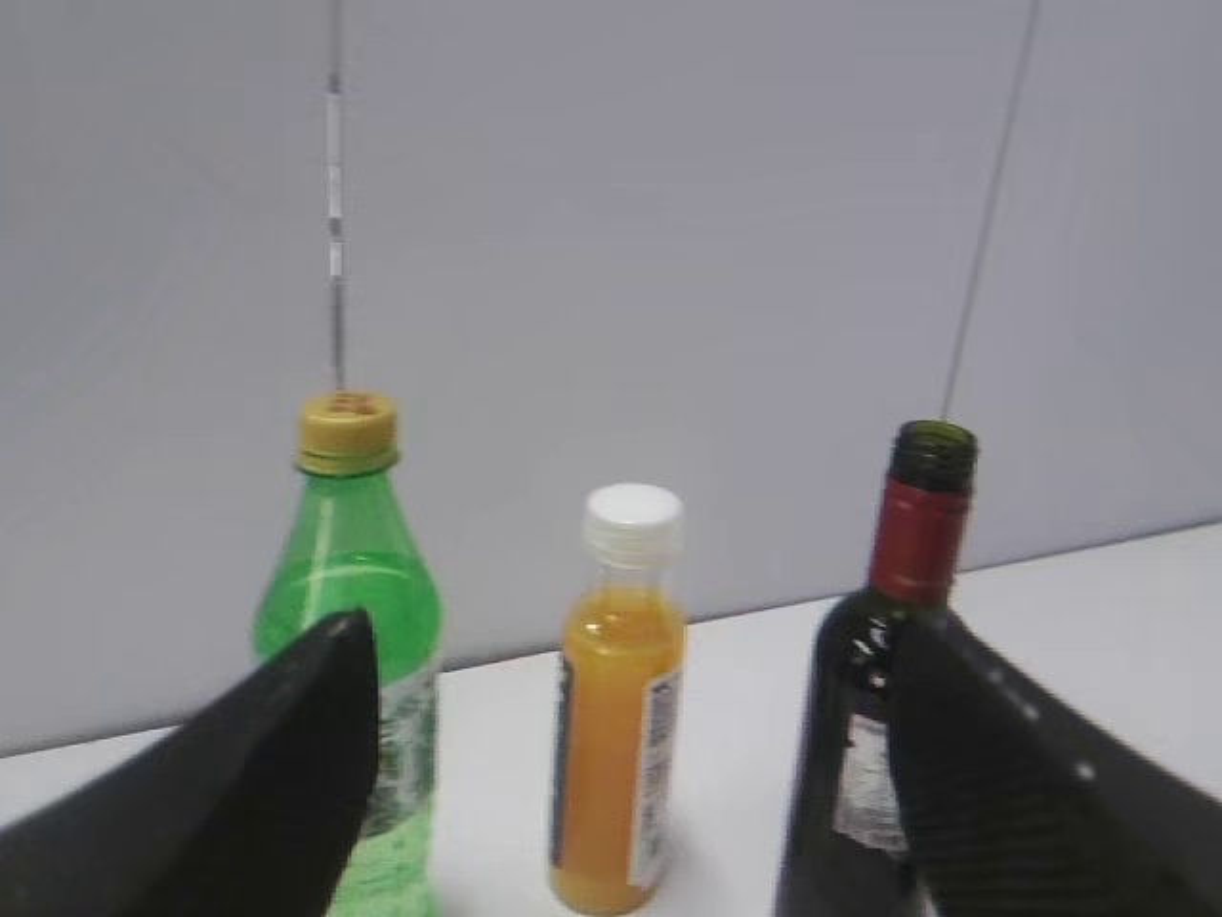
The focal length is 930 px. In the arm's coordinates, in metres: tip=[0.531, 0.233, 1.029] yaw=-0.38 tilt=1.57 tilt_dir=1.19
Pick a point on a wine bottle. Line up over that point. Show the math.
Wine bottle: pixel (846, 868)
Spot straight below the gripper: below the image
Error right in the image ≈ 0.102 m
Error up in the image ≈ 0.165 m
Image right, in the arm's axes = (cos(yaw), sin(yaw)) = (cos(-0.38), sin(-0.38)) = (0.929, -0.371)
Image up, in the arm's axes = (-sin(yaw), cos(yaw)) = (0.371, 0.929)
Move = error right × image right + error up × image up = 0.102 × (0.929, -0.371) + 0.165 × (0.371, 0.929) = (0.156, 0.115) m
New position = tip + move = (0.531, 0.233) + (0.156, 0.115) = (0.687, 0.348) m
Length of the move = √(0.156² + 0.115²) = 0.194 m
Already lined up (within 0.02 m)? 0.194 ≥ 0.02, so no
